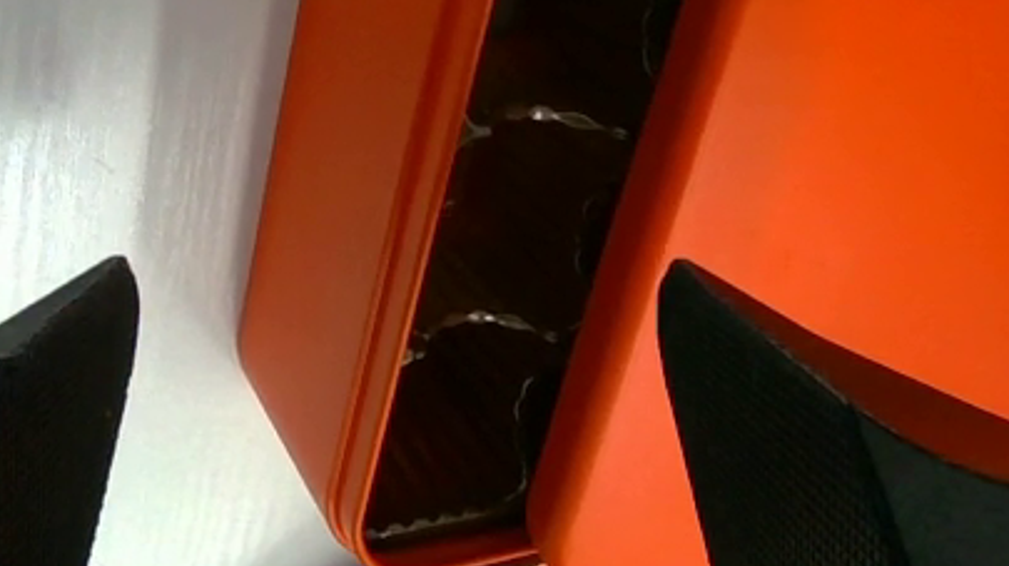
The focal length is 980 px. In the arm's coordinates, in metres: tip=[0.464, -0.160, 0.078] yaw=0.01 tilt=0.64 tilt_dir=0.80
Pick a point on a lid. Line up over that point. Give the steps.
Lid: at (940, 66)
Spot straight below the gripper: (375, 267)
Offset right in the image ~ 0.101 m
Offset up in the image ~ 0.024 m
Image right, in the arm's axes = (cos(yaw), sin(yaw)) = (cos(0.01), sin(0.01)) = (1.000, 0.010)
Image up, in the arm's axes = (-sin(yaw), cos(yaw)) = (-0.010, 1.000)
Move = offset right * image right + offset up * image up = 0.101 * (1.000, 0.010) + 0.024 * (-0.010, 1.000) = (0.101, 0.025) m
New position = tip + move = (0.464, -0.160) + (0.101, 0.025) = (0.565, -0.135) m
Length of the move = sqrt(0.101**2 + 0.025**2) = 0.104 m
Already lined up (within 0.02 m)? 0.104 >= 0.02, so no
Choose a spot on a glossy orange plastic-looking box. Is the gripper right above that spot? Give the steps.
Glossy orange plastic-looking box: at (923, 120)
Spot straight below the gripper: (375, 267)
Offset right in the image ~ 0.100 m
Offset up in the image ~ 0.014 m
Image right, in the arm's axes = (cos(yaw), sin(yaw)) = (cos(0.01), sin(0.01)) = (1.000, 0.010)
Image up, in the arm's axes = (-sin(yaw), cos(yaw)) = (-0.010, 1.000)
Move = offset right * image right + offset up * image up = 0.100 * (1.000, 0.010) + 0.014 * (-0.010, 1.000) = (0.100, 0.015) m
New position = tip + move = (0.464, -0.160) + (0.100, 0.015) = (0.564, -0.145) m
Length of the move = sqrt(0.100**2 + 0.015**2) = 0.101 m
Lined up (within 0.02 m)? 0.101 >= 0.02, so no
